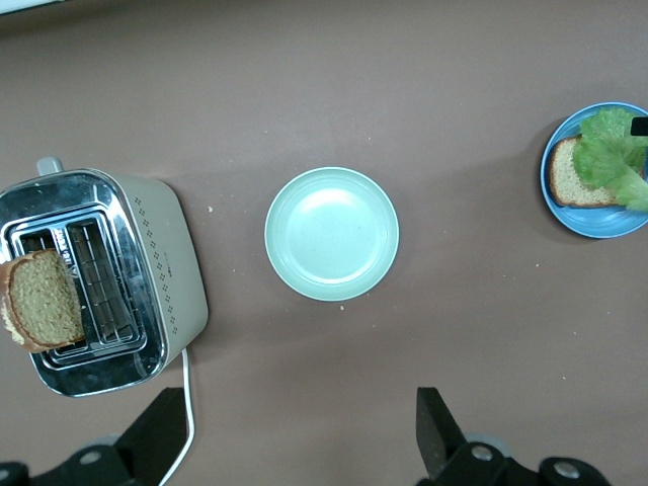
To point right at the toaster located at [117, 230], the image-frame shift for the gripper is up.
Relative to the gripper, the slice located at [38, 299] is on the left.
With the gripper as reference, the toaster sits to the left.
Only counting the approach direction, the toaster is forward of the fingertip plane by 0.262 m.
Projected onto the approach axis, the distance from the fingertips to the slice located at [38, 299] comes to 0.242 m.
